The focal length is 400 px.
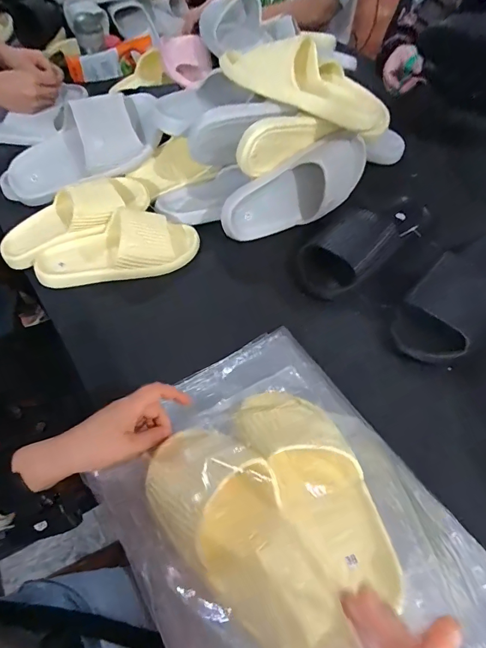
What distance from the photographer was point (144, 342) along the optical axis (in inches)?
23.68

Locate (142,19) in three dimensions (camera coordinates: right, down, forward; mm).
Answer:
(-348, -989, 1476)

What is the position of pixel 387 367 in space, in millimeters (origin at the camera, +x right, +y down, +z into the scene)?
(185, 63, 544)

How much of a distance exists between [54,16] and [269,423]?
1674mm

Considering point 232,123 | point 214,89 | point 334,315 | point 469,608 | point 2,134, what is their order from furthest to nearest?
point 2,134
point 214,89
point 232,123
point 334,315
point 469,608

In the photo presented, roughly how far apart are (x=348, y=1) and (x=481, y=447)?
1402mm

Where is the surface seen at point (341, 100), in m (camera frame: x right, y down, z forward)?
(0.141, -0.323, 0.674)

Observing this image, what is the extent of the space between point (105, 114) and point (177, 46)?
301mm

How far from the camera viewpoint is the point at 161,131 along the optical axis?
71.4 cm

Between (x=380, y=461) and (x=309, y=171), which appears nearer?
(x=380, y=461)

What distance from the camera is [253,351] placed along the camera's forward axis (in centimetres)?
52.4

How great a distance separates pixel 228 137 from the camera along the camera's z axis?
0.658 metres

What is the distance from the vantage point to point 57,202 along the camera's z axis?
0.691 m

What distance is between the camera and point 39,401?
0.866 m

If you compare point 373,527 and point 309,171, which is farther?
point 309,171

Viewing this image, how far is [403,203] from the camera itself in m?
0.728

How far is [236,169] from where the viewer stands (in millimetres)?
733

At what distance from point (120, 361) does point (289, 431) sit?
1.064ft

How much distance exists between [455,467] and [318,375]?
0.201m

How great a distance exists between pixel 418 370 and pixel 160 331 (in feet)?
1.177

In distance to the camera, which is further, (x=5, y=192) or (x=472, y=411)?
(x=5, y=192)

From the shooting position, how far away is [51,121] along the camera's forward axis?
861 millimetres

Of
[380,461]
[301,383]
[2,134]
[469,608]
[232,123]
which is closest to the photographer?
[469,608]
